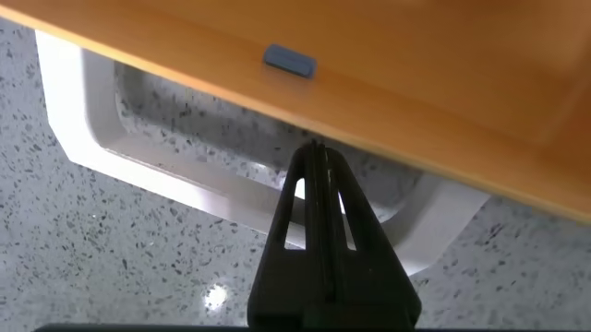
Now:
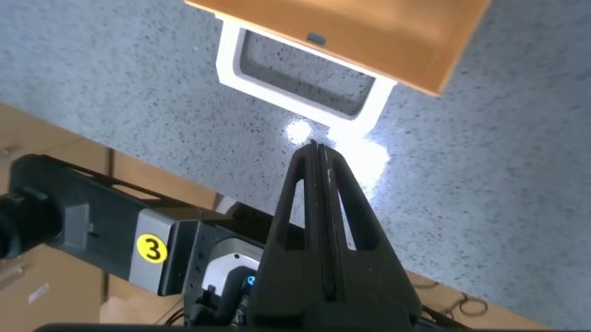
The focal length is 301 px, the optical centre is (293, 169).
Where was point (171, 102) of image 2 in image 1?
[25, 302]
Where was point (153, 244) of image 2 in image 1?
out of view
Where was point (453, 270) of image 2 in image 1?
out of view
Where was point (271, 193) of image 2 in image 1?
out of view
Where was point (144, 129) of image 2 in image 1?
out of view
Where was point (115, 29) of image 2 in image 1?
out of view
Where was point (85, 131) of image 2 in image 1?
out of view
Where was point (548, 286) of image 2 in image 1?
out of view
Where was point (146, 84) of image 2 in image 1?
out of view
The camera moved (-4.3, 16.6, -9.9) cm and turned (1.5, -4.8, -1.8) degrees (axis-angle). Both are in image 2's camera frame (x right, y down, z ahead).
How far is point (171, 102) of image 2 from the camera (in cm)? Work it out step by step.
Same point in image 1: (25, 302)
Lens distortion: small
With the camera's turn undone = (25, 302) rotated by (-1.5, 4.8, 1.8) degrees = (61, 295)
Parallax in y = 295 - 102 = 193 px
Pixels from centre = 295 - 169 = 126 px
Depth = (focal length * move down - pixels from centre * move ahead) / parallax = (301 * 16.6 - 126 * (-9.9)) / 193 = (4996.6 - (-1247.4)) / 193 = 6244 / 193 = 32.4 cm
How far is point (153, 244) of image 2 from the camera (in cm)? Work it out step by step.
Same point in image 1: out of view, so can't triangulate
Depth by eye ≈ 43.0 cm
